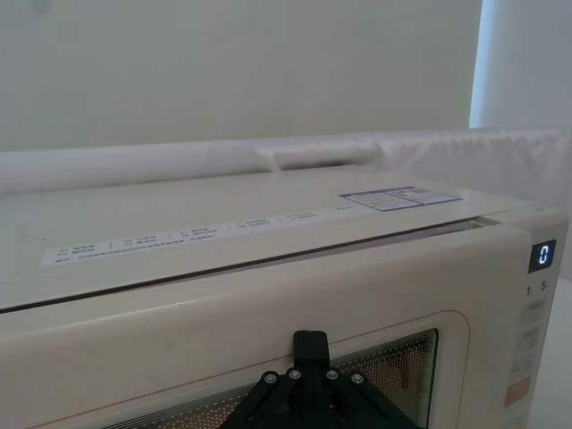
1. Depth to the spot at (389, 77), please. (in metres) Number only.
0.669
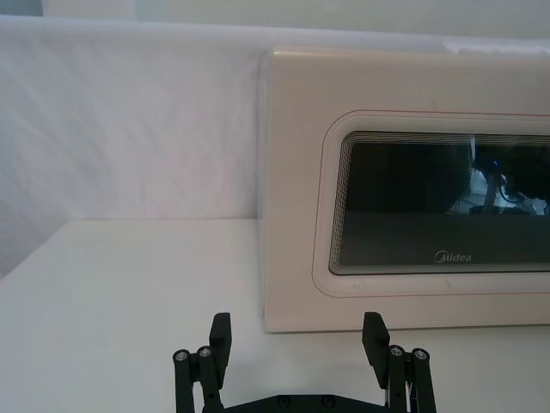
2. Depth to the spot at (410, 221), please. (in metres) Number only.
0.285
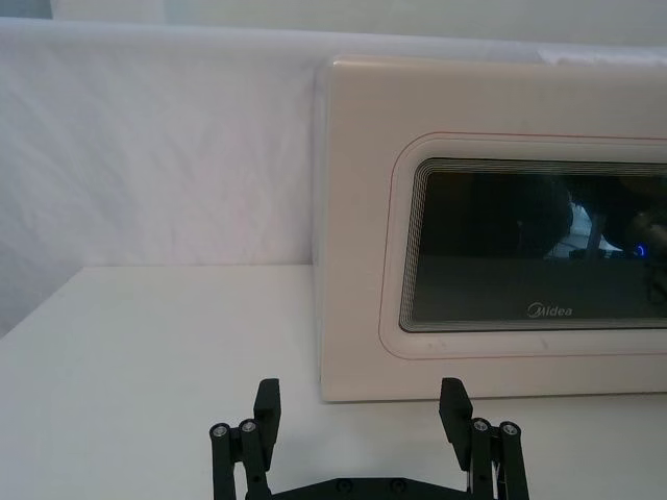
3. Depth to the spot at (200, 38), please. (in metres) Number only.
0.463
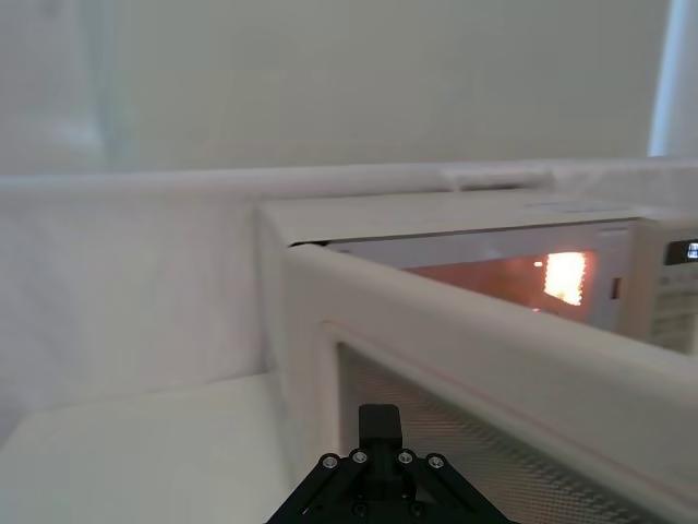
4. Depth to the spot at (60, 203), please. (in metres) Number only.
0.498
